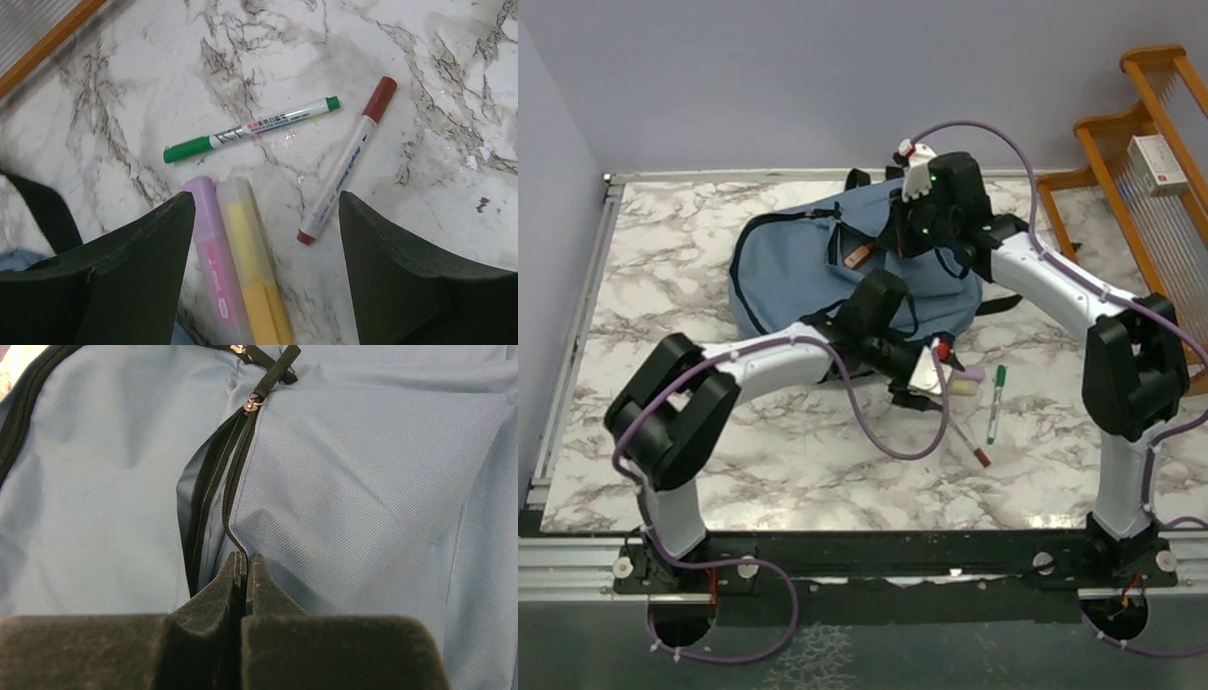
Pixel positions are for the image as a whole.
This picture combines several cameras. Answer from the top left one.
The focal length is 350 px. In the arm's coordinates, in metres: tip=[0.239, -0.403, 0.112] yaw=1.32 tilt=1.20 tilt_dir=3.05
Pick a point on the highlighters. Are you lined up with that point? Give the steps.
Highlighters: at (248, 257)
Spot straight below the gripper: (318, 222)
Offset right in the picture ~ -0.046 m
Offset up in the picture ~ -0.021 m
Picture right, in the arm's axes = (cos(yaw), sin(yaw)) = (cos(1.32), sin(1.32)) = (0.248, 0.969)
Picture up, in the arm's axes = (-sin(yaw), cos(yaw)) = (-0.969, 0.248)
Move = offset right * picture right + offset up * picture up = -0.046 * (0.248, 0.969) + (-0.021) * (-0.969, 0.248) = (0.009, -0.050) m
New position = tip + move = (0.239, -0.403) + (0.009, -0.050) = (0.248, -0.453) m
Length of the move = sqrt(0.009**2 + (-0.050)**2) = 0.051 m
Lined up (within 0.02 m)? 0.051 >= 0.02, so no
